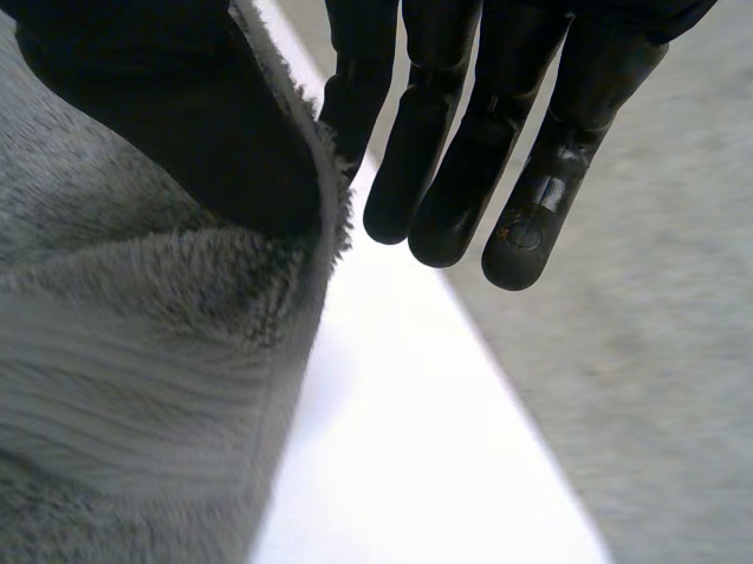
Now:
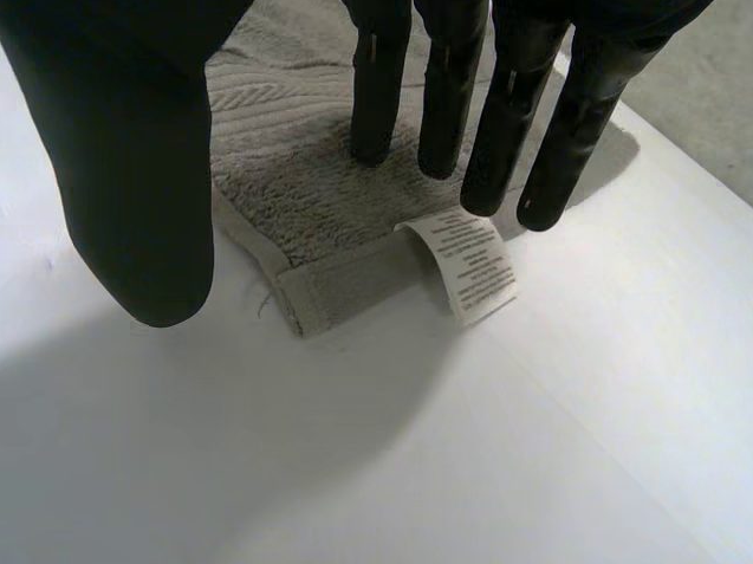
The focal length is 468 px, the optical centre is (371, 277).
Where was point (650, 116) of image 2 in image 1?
[478, 326]
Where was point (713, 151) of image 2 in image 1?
[516, 373]
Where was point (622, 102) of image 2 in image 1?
[460, 306]
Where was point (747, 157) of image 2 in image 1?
[538, 388]
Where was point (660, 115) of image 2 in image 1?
[485, 328]
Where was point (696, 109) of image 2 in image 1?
[511, 335]
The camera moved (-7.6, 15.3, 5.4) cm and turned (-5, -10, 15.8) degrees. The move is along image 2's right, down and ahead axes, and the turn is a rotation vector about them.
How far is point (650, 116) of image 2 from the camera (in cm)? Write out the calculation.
Match in image 1: (478, 326)
Lens distortion: small
Without the rotation = (478, 326) rotated by (5, 10, -15.8) degrees = (571, 243)
Disparity in y = 243 − 116 = 127 px
Pixels from centre = 243 − 277 = -34 px
Depth = (focal length × move down − pixels from centre × move ahead) / disparity = (468 × 15.3 − (-34) × 5.4) / 127 = (7160.4 − (-183.6)) / 127 = 7344 / 127 = 57.8 cm
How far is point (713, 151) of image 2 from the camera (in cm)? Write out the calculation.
Match in image 1: (516, 373)
Lens distortion: small
Without the rotation = (516, 373) rotated by (5, 10, -15.8) degrees = (626, 280)
Disparity in y = 280 − 151 = 129 px
Pixels from centre = 280 − 277 = 3 px
Depth = (focal length × move down − pixels from centre × move ahead) / disparity = (468 × 15.3 − 3 × 5.4) / 129 = (7160.4 − 16.2) / 129 = 7144.2 / 129 = 55.4 cm
